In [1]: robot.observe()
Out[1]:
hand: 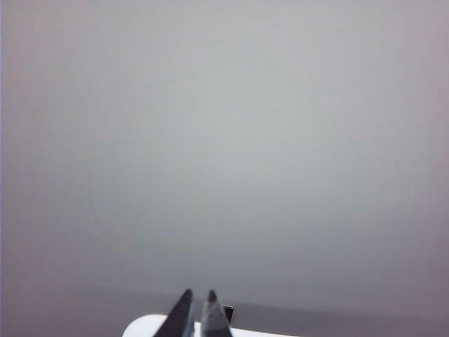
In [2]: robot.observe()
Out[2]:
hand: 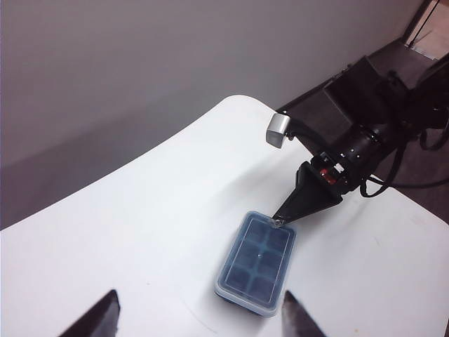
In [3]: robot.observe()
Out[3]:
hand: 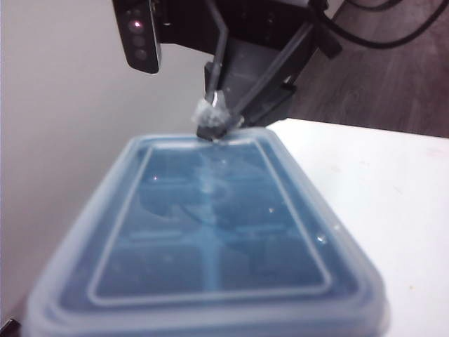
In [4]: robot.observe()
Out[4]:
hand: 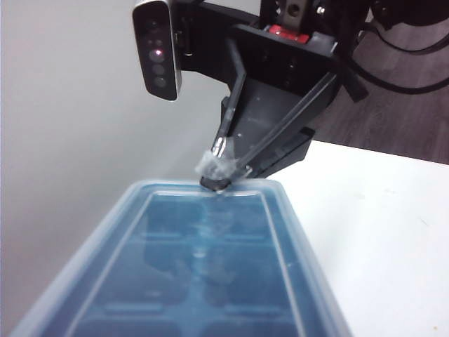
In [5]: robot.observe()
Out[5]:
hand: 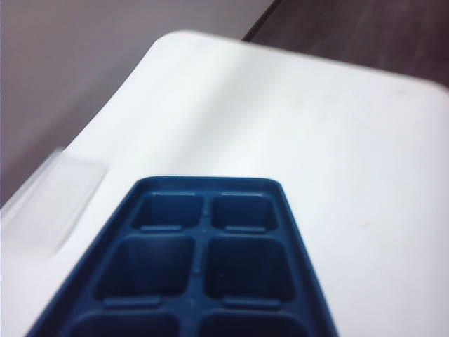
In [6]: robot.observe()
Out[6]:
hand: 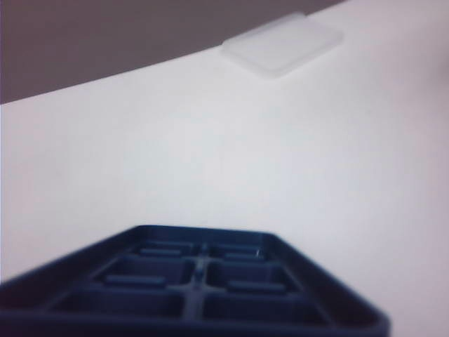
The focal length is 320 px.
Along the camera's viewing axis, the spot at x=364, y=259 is 15.6 cm out.
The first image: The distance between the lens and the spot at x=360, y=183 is 77.6 cm.
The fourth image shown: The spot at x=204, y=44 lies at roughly 20.2 cm from the camera.
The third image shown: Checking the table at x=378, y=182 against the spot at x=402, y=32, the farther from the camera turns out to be the spot at x=402, y=32.
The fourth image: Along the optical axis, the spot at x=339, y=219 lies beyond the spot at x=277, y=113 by 28.4 cm.
